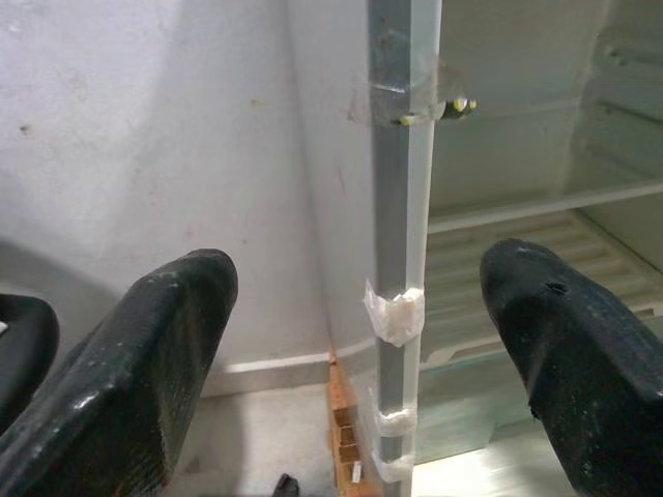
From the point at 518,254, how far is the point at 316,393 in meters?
0.938

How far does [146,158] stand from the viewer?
2.141ft

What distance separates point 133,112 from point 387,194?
534 millimetres

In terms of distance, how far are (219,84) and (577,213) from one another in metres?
0.551

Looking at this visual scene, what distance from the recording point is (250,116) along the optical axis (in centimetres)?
62.9

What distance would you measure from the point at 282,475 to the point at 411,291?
729 mm

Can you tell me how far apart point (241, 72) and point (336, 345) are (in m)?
0.454

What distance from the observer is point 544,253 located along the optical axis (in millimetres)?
87

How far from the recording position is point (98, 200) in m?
0.686

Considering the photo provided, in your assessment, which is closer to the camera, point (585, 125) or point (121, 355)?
point (121, 355)

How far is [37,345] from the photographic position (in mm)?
562

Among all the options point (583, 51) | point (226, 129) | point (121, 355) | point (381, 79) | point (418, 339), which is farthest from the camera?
point (226, 129)

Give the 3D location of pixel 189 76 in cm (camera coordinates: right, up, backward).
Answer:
(-19.9, 24.1, -58.9)

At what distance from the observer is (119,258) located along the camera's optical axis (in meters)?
0.753

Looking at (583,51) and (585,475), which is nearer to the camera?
(585,475)

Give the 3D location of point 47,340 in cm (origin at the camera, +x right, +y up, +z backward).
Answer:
(-39.0, -12.7, -57.7)

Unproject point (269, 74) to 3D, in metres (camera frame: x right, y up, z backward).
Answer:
(-0.087, 0.247, -0.596)

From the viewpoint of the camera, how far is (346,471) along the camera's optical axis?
0.778 metres

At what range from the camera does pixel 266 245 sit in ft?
2.516

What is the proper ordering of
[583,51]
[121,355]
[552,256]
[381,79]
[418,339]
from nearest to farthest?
[121,355] < [552,256] < [381,79] < [418,339] < [583,51]

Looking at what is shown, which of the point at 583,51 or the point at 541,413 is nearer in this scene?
the point at 541,413

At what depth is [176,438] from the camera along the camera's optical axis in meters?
0.073

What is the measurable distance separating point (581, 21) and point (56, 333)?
808mm
